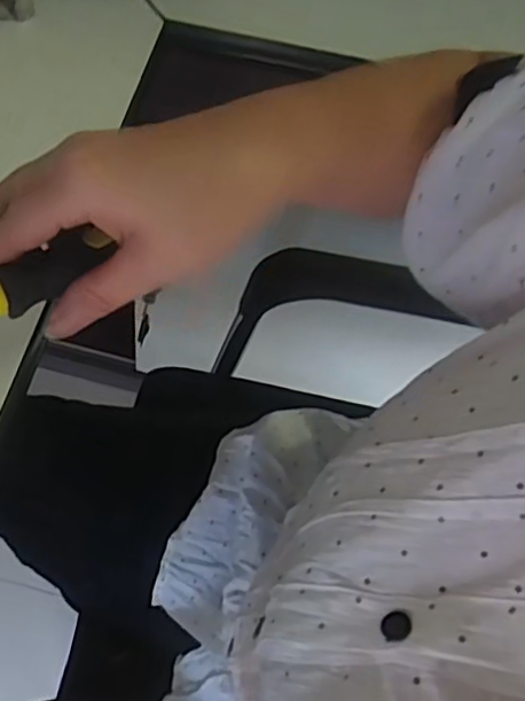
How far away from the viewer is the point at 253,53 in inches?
18.58

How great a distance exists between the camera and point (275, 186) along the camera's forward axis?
259 millimetres

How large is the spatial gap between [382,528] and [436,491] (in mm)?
26

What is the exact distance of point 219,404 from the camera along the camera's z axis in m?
0.650

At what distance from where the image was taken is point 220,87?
1.589 ft

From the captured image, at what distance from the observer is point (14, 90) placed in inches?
16.07

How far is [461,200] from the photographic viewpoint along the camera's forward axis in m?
0.341

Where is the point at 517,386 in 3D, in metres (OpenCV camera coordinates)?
(0.090, 0.012, 0.263)

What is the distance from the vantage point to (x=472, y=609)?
24.2 cm

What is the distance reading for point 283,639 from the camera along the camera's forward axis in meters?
0.275

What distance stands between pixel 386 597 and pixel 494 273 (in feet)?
0.474

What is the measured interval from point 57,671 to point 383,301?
69.5 centimetres

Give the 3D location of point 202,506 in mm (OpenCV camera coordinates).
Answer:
(-50, 114, 500)

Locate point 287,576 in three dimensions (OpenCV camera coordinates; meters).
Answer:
(0.007, 0.094, 0.293)

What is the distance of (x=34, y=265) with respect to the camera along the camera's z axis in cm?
25.5

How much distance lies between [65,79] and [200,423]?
1.065ft
